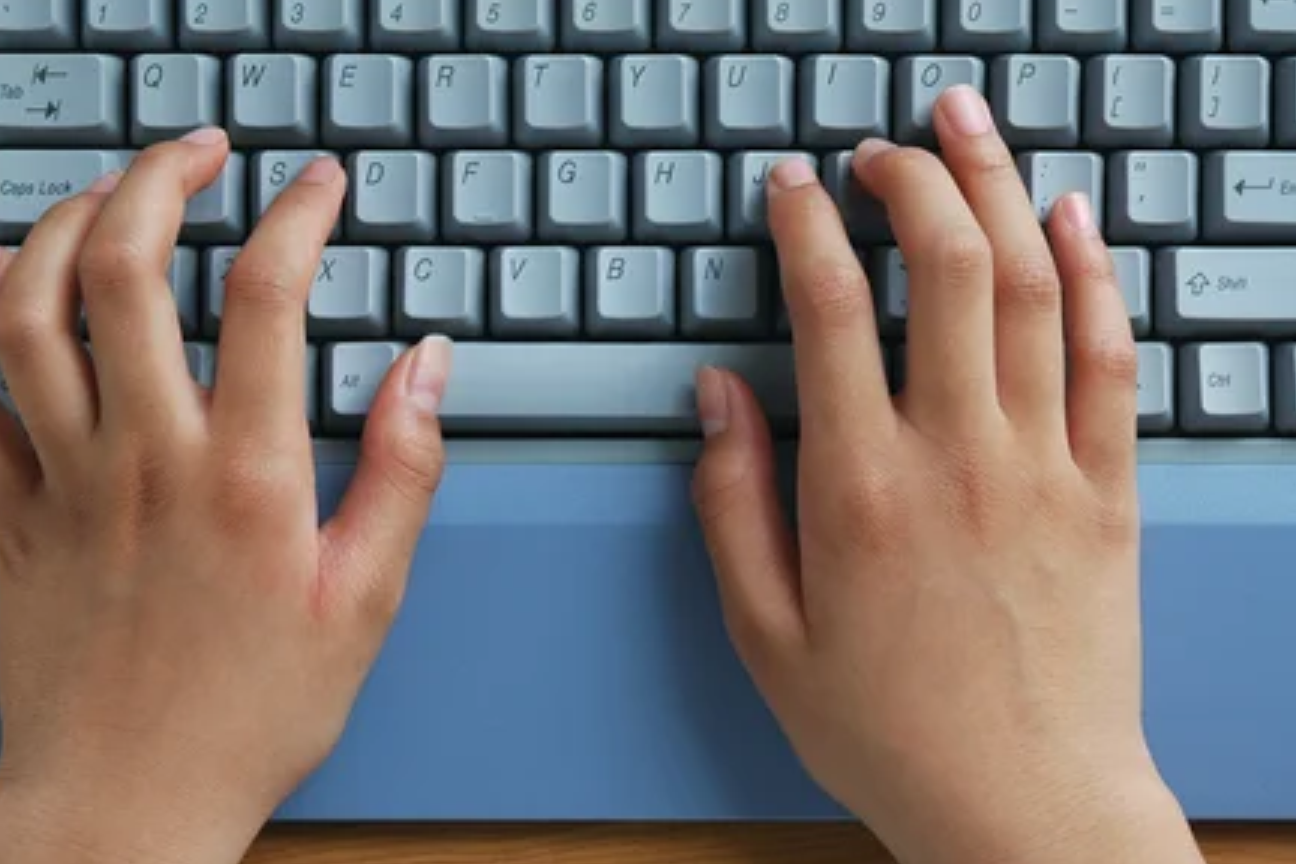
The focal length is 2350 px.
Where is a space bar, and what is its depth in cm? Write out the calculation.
Location: (601, 385)
Opposite edges: (445, 394), (793, 379)
Span in the image = √((793 - 445)² + (394 - 379)²) = 348 px
Real span ≈ 7.0 cm
Distance from the camera = focal length · real span / span in the image = 2350 · 7.0 / 348 = 47.3 cm
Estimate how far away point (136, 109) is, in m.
0.474
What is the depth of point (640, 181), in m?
0.475
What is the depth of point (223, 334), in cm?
46.6
